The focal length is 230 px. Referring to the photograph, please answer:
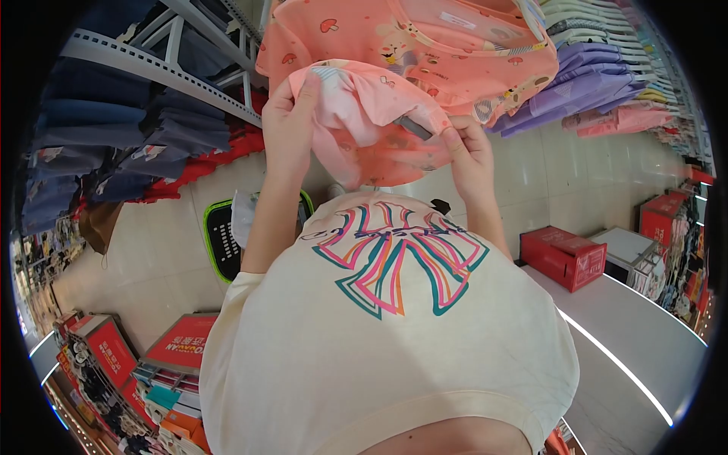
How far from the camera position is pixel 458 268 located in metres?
0.192

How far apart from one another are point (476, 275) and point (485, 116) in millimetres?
359

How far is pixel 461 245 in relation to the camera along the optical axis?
0.690ft

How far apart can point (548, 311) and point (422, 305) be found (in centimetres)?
13.8

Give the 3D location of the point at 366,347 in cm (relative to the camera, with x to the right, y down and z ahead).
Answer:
(0.0, 7.6, 14.5)

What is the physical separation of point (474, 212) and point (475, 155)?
0.283ft

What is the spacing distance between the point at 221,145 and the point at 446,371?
823 millimetres

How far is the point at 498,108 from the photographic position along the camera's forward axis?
1.146 feet

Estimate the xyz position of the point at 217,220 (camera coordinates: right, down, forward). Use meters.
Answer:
(-0.693, -0.074, 0.923)

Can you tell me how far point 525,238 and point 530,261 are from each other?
0.523ft

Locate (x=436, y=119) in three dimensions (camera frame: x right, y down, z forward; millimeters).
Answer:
(74, -124, 218)

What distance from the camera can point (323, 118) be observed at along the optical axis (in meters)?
0.220

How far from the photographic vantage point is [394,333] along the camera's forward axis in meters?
0.155

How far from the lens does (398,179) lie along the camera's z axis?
52.4cm

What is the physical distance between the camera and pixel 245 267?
0.277 metres

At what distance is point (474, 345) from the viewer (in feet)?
0.492

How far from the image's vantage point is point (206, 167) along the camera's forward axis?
962 mm
